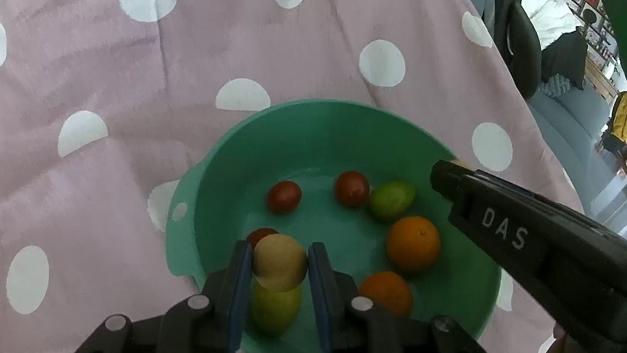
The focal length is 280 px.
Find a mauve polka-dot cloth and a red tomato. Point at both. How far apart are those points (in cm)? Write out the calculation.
Mauve polka-dot cloth: pixel (107, 29), depth: about 21.1 cm
Red tomato: pixel (350, 186), depth: about 22.7 cm
Offset across the image: about 28.5 cm
Depth offset = 22.7 - 21.1 = 1.6 cm
Straight-line distance = sqrt(offset across the image^2 + depth offset^2) = sqrt(28.5^2 + 1.6^2) = 28.5 cm
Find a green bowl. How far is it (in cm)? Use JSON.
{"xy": [308, 141], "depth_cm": 22.6}
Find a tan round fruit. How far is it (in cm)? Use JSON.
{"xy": [278, 255], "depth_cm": 11.5}
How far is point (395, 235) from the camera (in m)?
0.195
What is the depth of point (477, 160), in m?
0.294
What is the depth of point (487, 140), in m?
0.294
